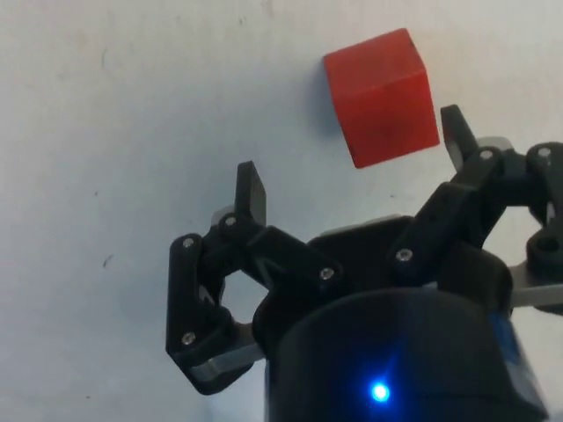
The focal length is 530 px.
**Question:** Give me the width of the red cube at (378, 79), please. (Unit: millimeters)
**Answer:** 48

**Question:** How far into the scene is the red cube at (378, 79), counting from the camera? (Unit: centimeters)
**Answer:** 27

